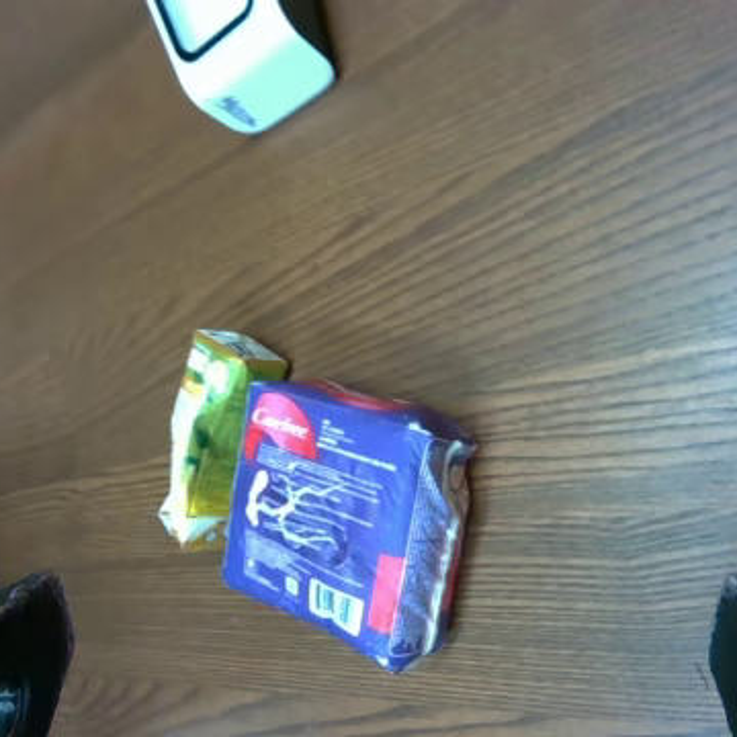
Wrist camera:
The axial distance from the jaws to the green packet seen at (232, 361) is 298 mm.
Compared with the fingertips, the green packet seen at (232, 361) sits off to the side by 96 mm to the left.
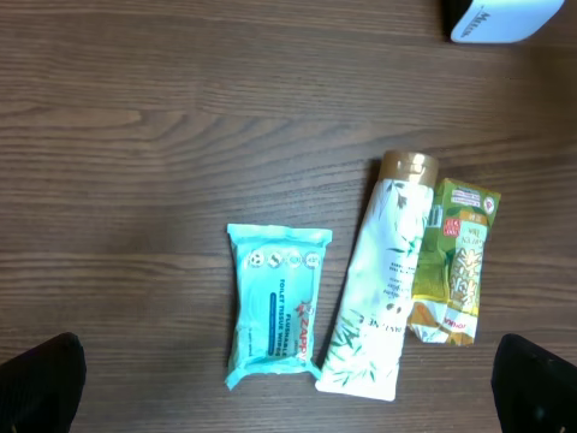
The axial distance from the jaws to the blue packet seen at (278, 253) is 202 mm.
Compared with the fingertips, the blue packet seen at (278, 253) sits off to the side by 3 mm to the left.
